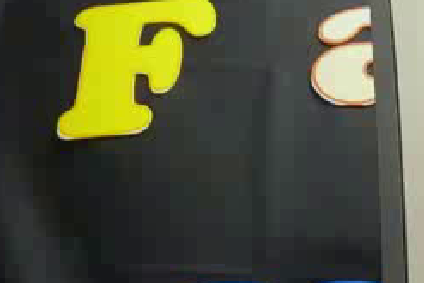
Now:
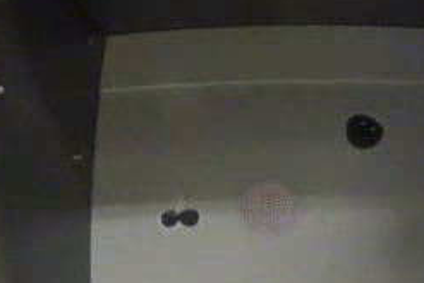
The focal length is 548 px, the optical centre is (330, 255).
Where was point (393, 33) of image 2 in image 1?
out of view
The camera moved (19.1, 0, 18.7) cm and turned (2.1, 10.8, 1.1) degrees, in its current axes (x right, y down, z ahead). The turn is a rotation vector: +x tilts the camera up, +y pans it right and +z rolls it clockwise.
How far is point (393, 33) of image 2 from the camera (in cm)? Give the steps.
Match in image 1: out of view, so can't triangulate
Depth by eye ≈ 54.6 cm
